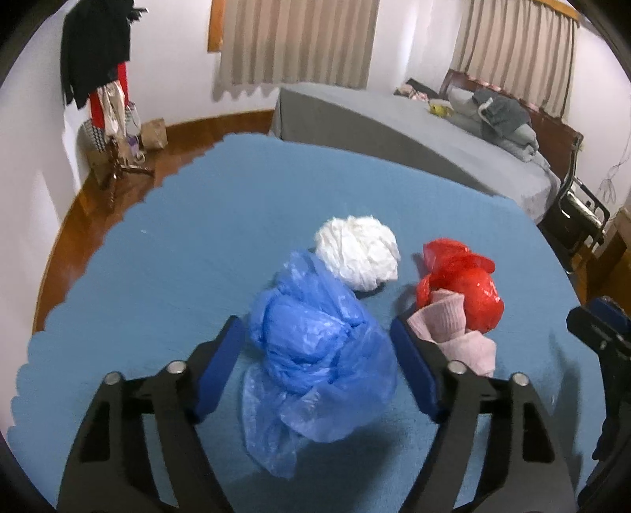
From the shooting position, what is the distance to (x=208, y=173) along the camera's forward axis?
0.275 meters

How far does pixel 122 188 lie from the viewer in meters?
1.155

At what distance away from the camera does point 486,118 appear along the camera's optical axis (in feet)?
3.776

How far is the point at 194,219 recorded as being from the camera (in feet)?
0.686

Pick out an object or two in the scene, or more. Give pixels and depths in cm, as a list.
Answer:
- pink cloth (453, 327): 11.6 cm
- crumpled blue plastic bag (319, 355): 10.0 cm
- red plastic bag (461, 284): 13.0 cm
- white paper wad (357, 252): 13.9 cm

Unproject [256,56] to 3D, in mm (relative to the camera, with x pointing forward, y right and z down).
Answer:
(1492, -521, -1733)

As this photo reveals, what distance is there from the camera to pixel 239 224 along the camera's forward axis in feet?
0.686

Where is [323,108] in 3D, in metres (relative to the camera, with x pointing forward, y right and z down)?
(1.195, 0.036, -0.855)

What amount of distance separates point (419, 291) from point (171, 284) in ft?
0.569

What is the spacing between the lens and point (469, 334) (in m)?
0.110

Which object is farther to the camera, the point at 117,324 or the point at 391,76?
the point at 391,76

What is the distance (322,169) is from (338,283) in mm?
219

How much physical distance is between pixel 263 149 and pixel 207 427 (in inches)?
13.98

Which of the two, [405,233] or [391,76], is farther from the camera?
[391,76]

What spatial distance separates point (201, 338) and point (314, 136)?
4.839 feet

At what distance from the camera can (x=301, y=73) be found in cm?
183.0

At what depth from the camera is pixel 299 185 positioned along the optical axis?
10.50 inches

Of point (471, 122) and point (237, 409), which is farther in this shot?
point (471, 122)
